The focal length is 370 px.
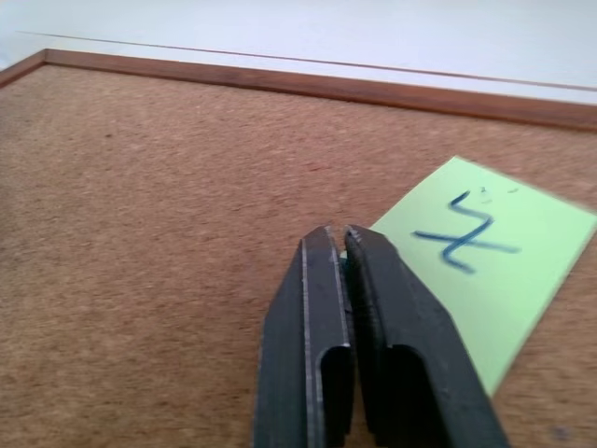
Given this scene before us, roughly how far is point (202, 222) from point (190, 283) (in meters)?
0.025

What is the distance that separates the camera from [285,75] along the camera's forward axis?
195mm

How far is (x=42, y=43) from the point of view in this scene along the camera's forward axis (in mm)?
321

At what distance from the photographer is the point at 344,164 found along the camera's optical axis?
0.473 feet

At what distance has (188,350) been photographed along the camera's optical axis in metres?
0.098

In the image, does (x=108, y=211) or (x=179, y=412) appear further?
(x=108, y=211)

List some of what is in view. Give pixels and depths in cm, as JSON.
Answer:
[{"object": "green note", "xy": [485, 266], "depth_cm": 10.6}]

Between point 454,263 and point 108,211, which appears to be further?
point 108,211

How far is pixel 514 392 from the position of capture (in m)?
0.083

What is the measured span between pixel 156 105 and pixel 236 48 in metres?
0.105

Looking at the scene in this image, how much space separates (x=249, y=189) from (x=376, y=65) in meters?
0.138

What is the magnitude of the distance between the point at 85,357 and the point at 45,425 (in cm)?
1.7

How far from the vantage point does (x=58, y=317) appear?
0.355 ft

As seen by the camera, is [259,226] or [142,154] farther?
[142,154]

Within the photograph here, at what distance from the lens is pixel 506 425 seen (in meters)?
0.078

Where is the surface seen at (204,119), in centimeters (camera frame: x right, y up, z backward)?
(-4.3, 5.0, -17.7)

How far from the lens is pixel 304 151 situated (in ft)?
0.500

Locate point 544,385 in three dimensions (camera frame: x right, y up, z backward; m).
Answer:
(0.058, -0.037, -0.083)
